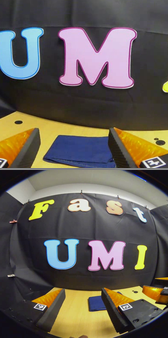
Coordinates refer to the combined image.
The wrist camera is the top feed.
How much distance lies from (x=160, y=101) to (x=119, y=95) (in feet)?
0.718

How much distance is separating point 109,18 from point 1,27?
0.650 meters

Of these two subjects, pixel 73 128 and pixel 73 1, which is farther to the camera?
pixel 73 128

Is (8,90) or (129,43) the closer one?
(129,43)

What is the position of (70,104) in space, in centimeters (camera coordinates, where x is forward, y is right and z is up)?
(74.1, -7.1, -13.2)

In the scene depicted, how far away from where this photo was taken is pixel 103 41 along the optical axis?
1.919 feet

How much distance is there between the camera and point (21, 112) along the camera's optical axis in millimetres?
928

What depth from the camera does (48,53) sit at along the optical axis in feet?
2.136

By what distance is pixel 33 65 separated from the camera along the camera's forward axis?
2.238 feet

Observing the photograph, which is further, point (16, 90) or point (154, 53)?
point (16, 90)

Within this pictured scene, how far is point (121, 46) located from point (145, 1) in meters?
0.306

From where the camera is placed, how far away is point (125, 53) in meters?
0.580

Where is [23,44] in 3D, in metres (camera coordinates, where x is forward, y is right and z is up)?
(0.668, -0.327, 0.237)

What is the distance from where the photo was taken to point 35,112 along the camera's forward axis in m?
0.866

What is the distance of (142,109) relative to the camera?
2.123 feet

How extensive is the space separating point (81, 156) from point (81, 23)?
2.209 feet

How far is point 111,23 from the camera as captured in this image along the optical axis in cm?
56.4
